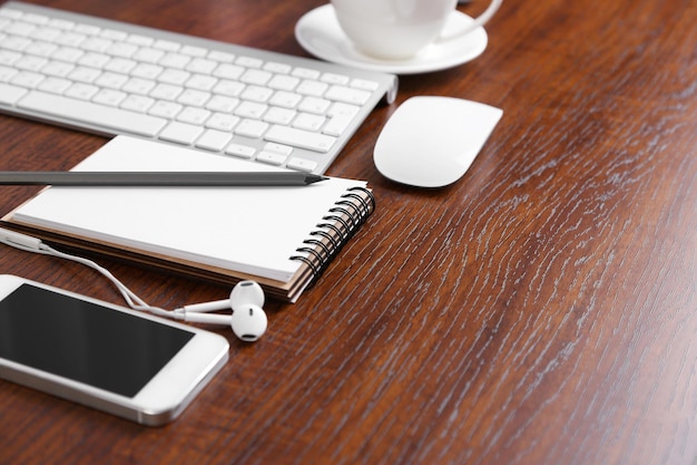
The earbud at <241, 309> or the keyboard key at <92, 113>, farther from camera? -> keyboard key
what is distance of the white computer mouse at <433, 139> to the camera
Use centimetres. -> 71.5
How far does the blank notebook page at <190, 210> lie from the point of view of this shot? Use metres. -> 0.657
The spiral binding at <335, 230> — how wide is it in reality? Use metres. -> 0.017
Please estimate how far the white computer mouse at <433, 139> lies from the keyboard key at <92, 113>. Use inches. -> 7.9
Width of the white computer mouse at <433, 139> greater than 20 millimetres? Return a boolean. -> True
